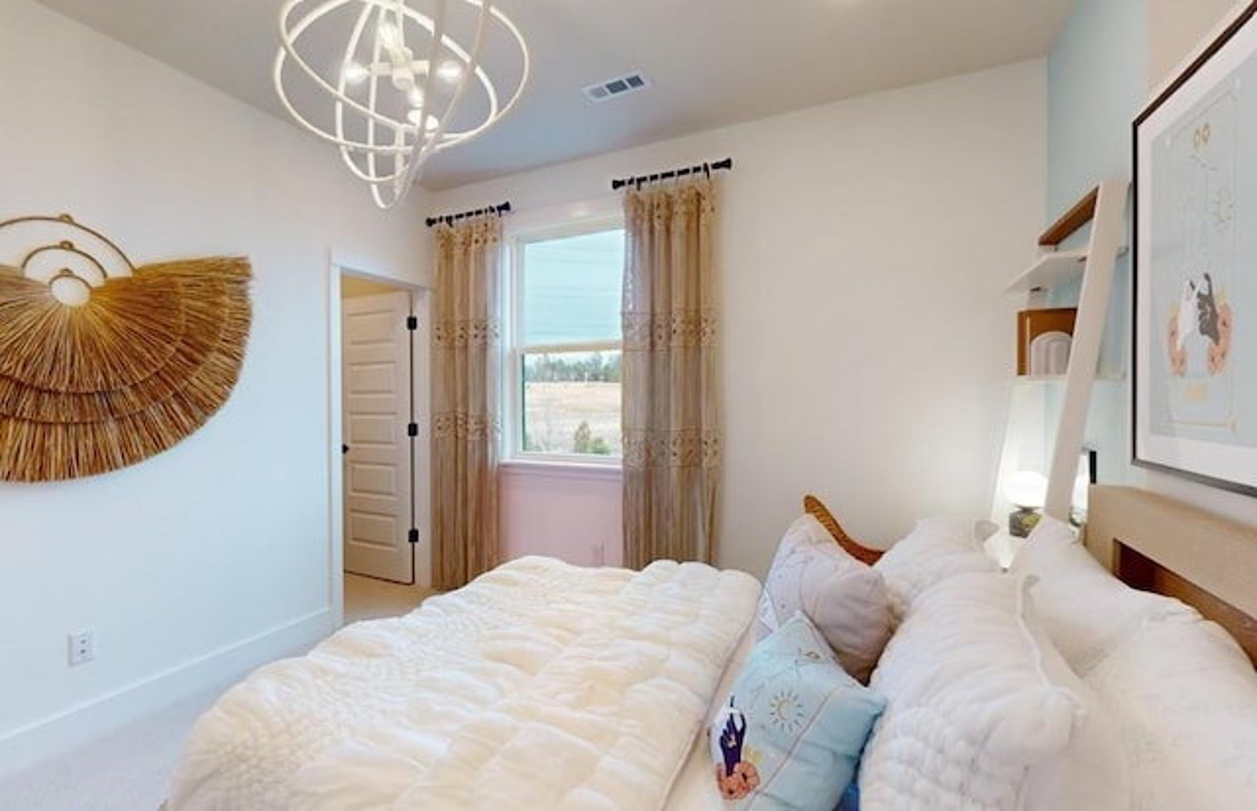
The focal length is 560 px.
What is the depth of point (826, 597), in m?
1.228
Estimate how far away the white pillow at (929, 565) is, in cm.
141.3
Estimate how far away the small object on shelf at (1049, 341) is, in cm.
192.0
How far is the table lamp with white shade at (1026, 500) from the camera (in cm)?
209.0
